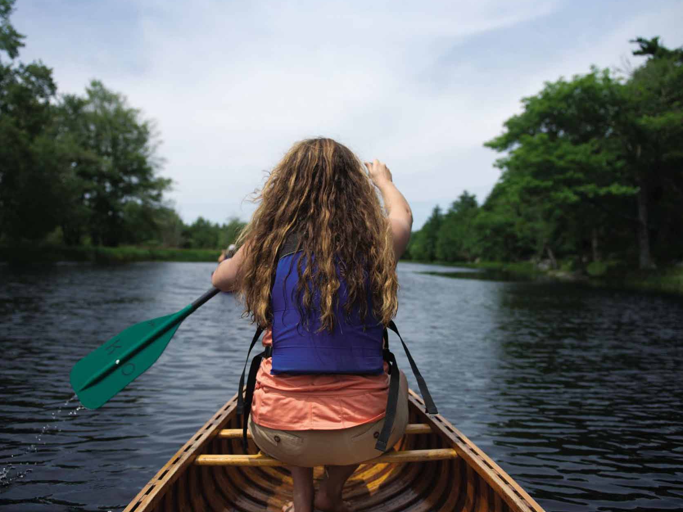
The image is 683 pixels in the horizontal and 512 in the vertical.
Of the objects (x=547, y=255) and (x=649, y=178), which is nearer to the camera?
(x=649, y=178)

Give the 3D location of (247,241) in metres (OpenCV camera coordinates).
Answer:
(-0.44, -0.07, 2.48)

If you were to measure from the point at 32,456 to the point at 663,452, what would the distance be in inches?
247

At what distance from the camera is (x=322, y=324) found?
2.24 meters

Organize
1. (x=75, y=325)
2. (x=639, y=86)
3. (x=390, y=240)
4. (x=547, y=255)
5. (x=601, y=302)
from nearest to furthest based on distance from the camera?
(x=390, y=240) < (x=75, y=325) < (x=601, y=302) < (x=639, y=86) < (x=547, y=255)

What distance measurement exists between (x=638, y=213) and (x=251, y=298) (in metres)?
35.7

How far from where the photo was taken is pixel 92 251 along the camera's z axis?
46.0m

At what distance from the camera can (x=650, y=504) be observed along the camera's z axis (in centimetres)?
448

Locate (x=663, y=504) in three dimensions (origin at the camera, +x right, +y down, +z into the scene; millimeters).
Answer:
(2604, 2019, 4495)

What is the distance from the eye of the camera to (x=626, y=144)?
3274cm

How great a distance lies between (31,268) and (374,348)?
3285 centimetres

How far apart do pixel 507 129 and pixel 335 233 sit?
128ft

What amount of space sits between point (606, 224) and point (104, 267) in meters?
33.9

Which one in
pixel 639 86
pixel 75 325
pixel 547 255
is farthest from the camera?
pixel 547 255

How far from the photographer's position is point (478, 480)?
2918 millimetres

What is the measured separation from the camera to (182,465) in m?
2.78

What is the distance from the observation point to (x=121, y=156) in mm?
50328

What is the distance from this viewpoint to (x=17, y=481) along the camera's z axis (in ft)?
14.3

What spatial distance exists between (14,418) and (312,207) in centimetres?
535

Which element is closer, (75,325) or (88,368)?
(88,368)

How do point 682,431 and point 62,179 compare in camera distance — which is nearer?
point 682,431

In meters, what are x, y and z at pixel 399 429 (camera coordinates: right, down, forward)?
(0.26, 0.79, 2.48)

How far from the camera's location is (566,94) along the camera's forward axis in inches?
1290
